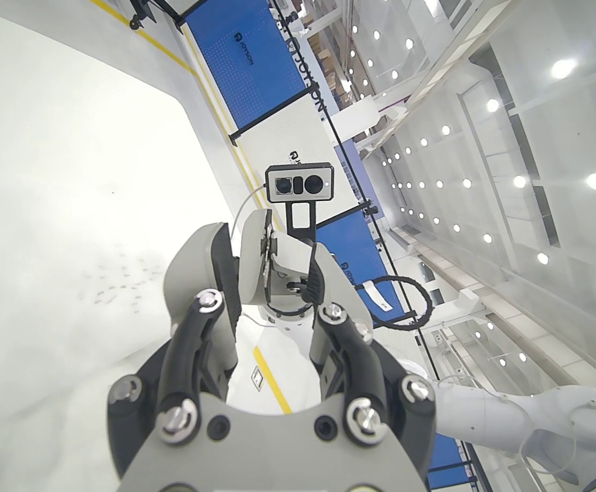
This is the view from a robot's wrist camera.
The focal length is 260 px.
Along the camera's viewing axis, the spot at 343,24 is 5.4 m out.
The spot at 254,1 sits 2.6 m from the camera.
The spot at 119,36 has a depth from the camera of 1.6 m.
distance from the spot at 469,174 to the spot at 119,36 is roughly 5.6 m
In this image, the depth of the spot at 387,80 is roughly 5.5 m.
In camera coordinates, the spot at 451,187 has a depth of 5.6 m.
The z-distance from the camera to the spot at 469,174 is 5.0 m.
